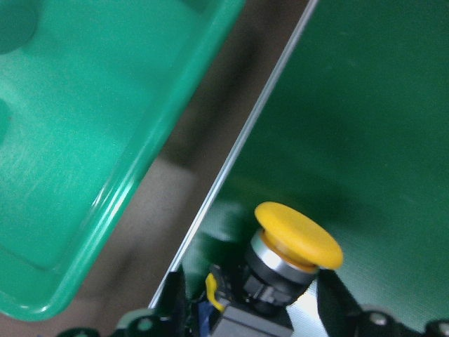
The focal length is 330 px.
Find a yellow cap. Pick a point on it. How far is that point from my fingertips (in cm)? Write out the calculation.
Where the fingertips would meet: at (249, 286), depth ≈ 16.0 cm
Yellow cap: at (298, 239), depth ≈ 13.1 cm
Ahead = object depth − fingertip depth = 13.1 − 16.0 = -2.9 cm
Right of the fingertips ≈ 1.7 cm
Down from the fingertips ≈ -2.9 cm
Distance = √(ahead² + right² + down²) = √((-2.9)² + 1.7² + (-2.9)²) = 4.4 cm
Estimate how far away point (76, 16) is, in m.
0.191
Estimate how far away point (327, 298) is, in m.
0.126
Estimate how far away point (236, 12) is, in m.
0.172
